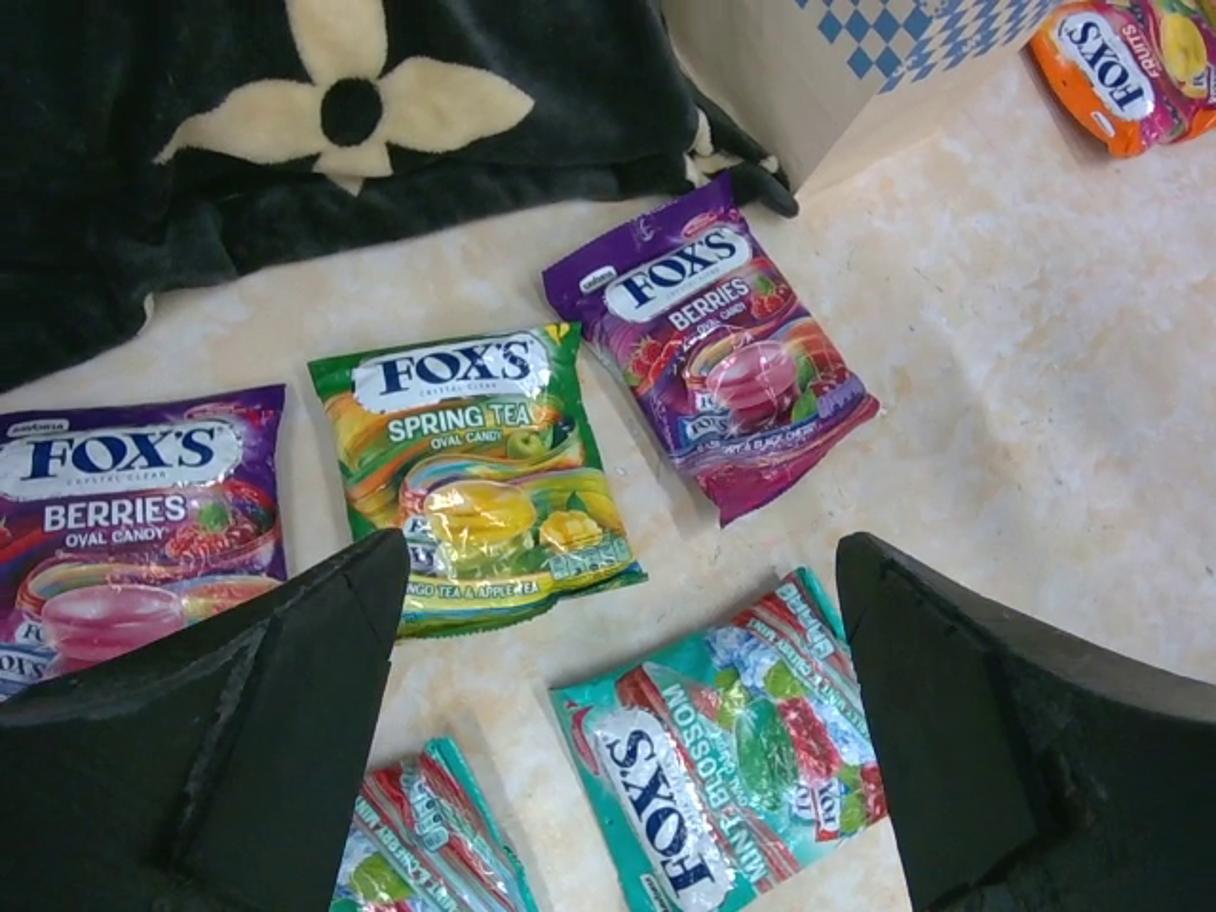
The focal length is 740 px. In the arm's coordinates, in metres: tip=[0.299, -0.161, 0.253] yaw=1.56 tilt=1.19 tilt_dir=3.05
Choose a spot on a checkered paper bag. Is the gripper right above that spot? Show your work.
Checkered paper bag: at (838, 80)
Spot straight below the gripper: (536, 638)
Gap right in the image ≈ 0.136 m
Gap up in the image ≈ 0.271 m
Image right, in the arm's axes = (cos(yaw), sin(yaw)) = (cos(1.56), sin(1.56)) = (0.011, 1.000)
Image up, in the arm's axes = (-sin(yaw), cos(yaw)) = (-1.000, 0.011)
Move = gap right × image right + gap up × image up = 0.136 × (0.011, 1.000) + 0.271 × (-1.000, 0.011) = (-0.270, 0.139) m
Goal = tip + move = (0.299, -0.161) + (-0.270, 0.139) = (0.029, -0.022) m
Length of the move = √((-0.270)² + 0.139²) = 0.304 m
Lined up (within 0.02 m)? 0.304 ≥ 0.02, so no
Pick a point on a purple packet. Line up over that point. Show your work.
Purple packet: at (745, 390)
Spot straight below the gripper: (536, 638)
Gap right in the image ≈ 0.106 m
Gap up in the image ≈ 0.130 m
Image right, in the arm's axes = (cos(yaw), sin(yaw)) = (cos(1.56), sin(1.56)) = (0.011, 1.000)
Image up, in the arm's axes = (-sin(yaw), cos(yaw)) = (-1.000, 0.011)
Move = gap right × image right + gap up × image up = 0.106 × (0.011, 1.000) + 0.130 × (-1.000, 0.011) = (-0.129, 0.107) m
Goal = tip + move = (0.299, -0.161) + (-0.129, 0.107) = (0.170, -0.054) m
Length of the move = √((-0.129)² + 0.107²) = 0.168 m
Lined up already (within 0.02 m)? 0.168 ≥ 0.02, so no
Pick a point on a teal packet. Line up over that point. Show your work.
Teal packet: at (724, 751)
Spot straight below the gripper: (536, 638)
Gap right in the image ≈ 0.087 m
Gap up in the image ≈ -0.052 m
Image right, in the arm's axes = (cos(yaw), sin(yaw)) = (cos(1.56), sin(1.56)) = (0.011, 1.000)
Image up, in the arm's axes = (-sin(yaw), cos(yaw)) = (-1.000, 0.011)
Move = gap right × image right + gap up × image up = 0.087 × (0.011, 1.000) + (-0.052) × (-1.000, 0.011) = (0.053, 0.086) m
Goal = tip + move = (0.299, -0.161) + (0.053, 0.086) = (0.352, -0.075) m
Length of the move = √(0.053² + 0.086²) = 0.101 m
Lined up already (within 0.02 m)? 0.101 ≥ 0.02, so no
